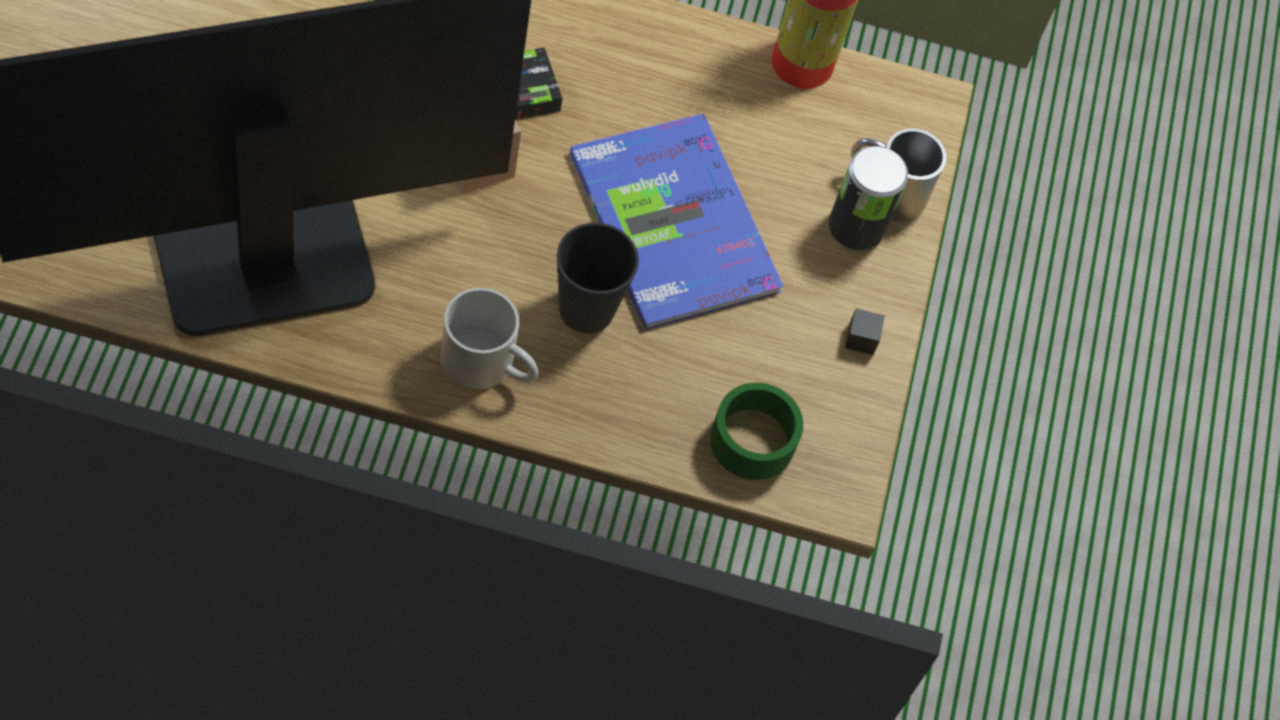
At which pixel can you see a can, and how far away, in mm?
[867,198], 2403 mm

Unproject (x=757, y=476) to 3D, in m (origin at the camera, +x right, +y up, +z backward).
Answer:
(0.125, -0.124, -2.336)

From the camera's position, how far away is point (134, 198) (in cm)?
222.2

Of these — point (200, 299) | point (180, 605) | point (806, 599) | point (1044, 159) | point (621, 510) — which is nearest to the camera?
point (806, 599)

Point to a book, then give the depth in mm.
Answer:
(677, 219), 2471 mm

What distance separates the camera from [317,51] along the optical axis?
2.094 m

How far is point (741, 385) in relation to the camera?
2.341 meters

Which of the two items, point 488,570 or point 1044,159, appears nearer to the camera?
point 488,570

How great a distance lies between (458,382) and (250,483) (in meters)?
0.541

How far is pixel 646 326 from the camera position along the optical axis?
2408mm

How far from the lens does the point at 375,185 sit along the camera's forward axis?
7.649ft

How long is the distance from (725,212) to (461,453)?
0.968 metres

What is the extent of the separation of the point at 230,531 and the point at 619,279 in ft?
2.021

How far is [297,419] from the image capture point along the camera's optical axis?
3.317 metres

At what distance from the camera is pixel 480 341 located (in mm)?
2377

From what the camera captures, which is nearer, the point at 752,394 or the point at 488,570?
the point at 488,570

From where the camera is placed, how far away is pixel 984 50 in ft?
12.459

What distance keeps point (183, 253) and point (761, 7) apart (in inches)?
65.72

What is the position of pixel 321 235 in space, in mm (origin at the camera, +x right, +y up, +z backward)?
(-349, 136, -2407)
